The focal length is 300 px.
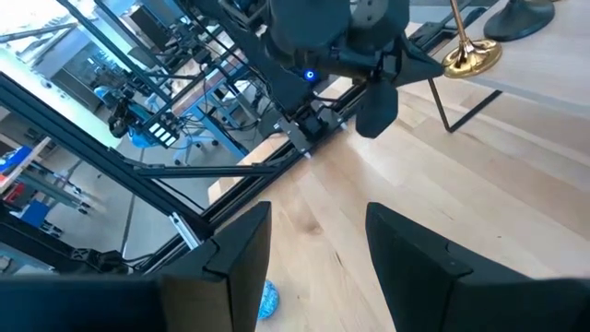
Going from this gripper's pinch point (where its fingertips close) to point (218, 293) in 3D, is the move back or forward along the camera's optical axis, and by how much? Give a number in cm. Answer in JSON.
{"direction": "back", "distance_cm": 5.7}

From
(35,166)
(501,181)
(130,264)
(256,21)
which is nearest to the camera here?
(256,21)

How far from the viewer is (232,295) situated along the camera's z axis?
0.061 meters

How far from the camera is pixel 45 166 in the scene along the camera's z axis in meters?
4.415

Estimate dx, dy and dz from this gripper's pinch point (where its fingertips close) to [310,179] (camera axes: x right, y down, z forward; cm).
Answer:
(2.5, 1.5, 53.7)

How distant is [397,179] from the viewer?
1.671 ft

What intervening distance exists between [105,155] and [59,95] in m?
4.645

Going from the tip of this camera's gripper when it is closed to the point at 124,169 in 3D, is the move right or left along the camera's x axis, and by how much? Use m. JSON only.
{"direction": "left", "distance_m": 0.350}

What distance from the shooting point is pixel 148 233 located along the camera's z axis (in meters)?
2.816

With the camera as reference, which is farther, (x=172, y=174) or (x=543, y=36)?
(x=172, y=174)

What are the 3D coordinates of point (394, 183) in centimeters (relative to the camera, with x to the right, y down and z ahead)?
(17.2, 3.3, 50.9)

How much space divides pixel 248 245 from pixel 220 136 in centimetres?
201.1

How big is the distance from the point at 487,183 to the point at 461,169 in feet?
0.145

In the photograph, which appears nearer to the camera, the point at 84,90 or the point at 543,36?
the point at 543,36

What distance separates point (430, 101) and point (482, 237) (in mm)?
299

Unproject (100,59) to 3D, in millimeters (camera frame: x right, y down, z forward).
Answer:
(-2679, -1441, 4100)

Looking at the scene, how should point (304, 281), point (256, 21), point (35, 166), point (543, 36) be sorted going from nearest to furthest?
point (256, 21) < point (543, 36) < point (304, 281) < point (35, 166)

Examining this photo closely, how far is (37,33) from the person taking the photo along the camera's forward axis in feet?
12.486

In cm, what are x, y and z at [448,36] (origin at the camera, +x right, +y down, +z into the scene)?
(35.0, -28.7, 66.9)

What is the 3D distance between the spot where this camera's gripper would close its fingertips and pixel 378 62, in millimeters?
271

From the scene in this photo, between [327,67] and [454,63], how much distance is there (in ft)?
0.570

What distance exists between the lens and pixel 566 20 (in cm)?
32.6

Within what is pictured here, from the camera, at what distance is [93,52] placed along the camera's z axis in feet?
13.249

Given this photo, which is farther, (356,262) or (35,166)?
(35,166)

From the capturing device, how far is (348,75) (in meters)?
0.347

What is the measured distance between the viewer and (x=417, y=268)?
2.80 inches

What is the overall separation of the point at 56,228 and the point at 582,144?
5.830m
